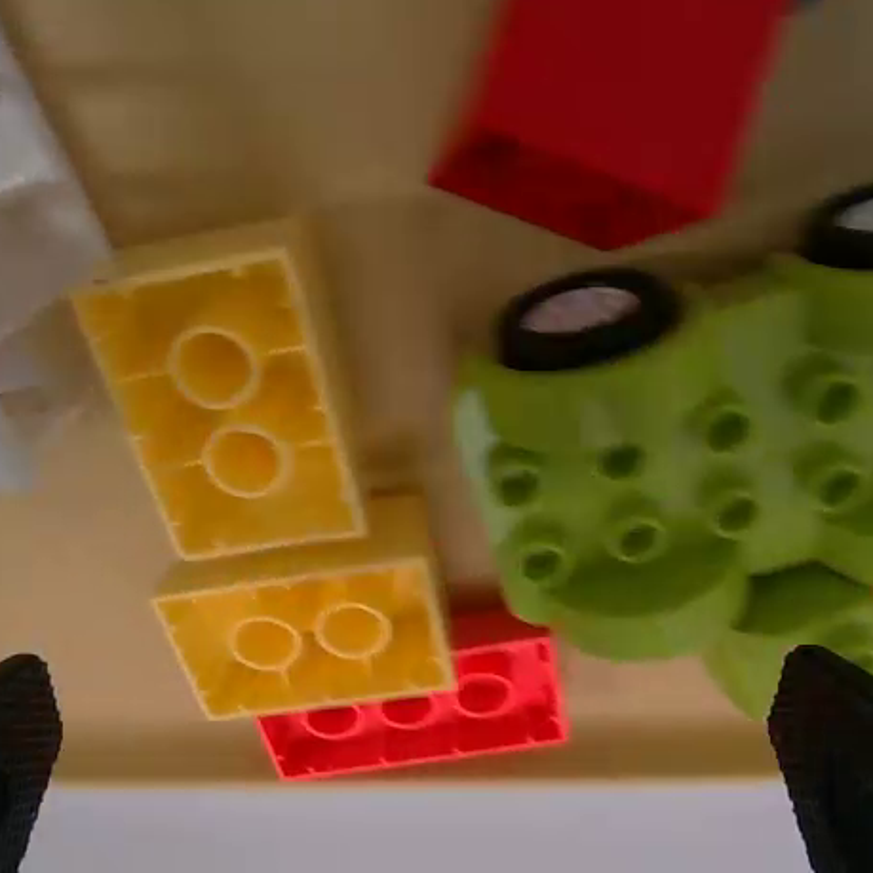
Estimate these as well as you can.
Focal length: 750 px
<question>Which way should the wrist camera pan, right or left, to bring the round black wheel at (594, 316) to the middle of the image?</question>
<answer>right</answer>
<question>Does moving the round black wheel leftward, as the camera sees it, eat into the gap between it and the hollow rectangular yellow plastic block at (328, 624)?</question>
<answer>yes</answer>
